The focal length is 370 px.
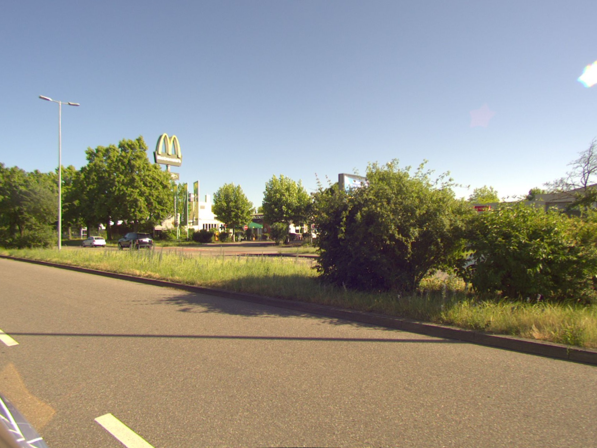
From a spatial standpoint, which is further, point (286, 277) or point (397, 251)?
point (286, 277)

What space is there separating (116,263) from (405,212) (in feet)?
37.3

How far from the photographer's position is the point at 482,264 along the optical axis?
20.4ft

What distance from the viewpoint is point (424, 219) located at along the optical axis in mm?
6584

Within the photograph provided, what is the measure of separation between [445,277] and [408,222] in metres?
2.41

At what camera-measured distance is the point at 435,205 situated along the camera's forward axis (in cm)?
636

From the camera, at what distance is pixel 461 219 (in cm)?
649

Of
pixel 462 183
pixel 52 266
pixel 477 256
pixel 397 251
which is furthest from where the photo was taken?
pixel 52 266

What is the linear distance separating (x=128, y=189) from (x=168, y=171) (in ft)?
53.4

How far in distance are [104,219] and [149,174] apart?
13.0 meters

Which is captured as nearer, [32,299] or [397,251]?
[397,251]

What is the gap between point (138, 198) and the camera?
54.8 m

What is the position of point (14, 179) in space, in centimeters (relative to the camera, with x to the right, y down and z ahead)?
(-2043, -312, 2687)

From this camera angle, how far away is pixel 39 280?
38.0 feet

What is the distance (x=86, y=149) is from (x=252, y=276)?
220ft

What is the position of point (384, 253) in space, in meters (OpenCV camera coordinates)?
(1.62, 0.53, 6.96)

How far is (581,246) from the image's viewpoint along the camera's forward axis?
214 inches

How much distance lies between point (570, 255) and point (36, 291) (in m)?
11.4

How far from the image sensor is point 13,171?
88.5 ft

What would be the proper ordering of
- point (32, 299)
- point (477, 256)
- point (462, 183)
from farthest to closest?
point (32, 299)
point (477, 256)
point (462, 183)

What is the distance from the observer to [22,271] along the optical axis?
14403mm

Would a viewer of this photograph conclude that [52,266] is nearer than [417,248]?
No

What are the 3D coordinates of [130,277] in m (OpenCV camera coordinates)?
(-5.06, 1.57, 11.24)
